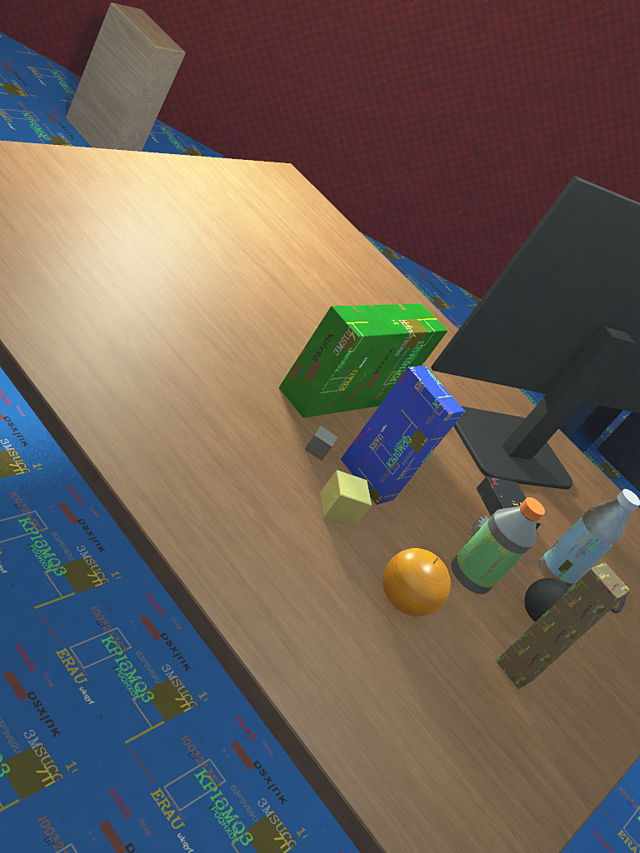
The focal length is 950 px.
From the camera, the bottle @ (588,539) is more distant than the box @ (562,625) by 0.21m.
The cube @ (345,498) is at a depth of 1.22m.
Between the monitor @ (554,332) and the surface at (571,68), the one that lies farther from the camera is the surface at (571,68).
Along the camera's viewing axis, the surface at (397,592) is 1.14m out.
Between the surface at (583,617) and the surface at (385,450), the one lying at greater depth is the surface at (385,450).
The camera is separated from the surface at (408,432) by 1.27m.
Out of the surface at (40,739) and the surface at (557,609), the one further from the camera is the surface at (40,739).
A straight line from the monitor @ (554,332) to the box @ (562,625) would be 0.49m long.
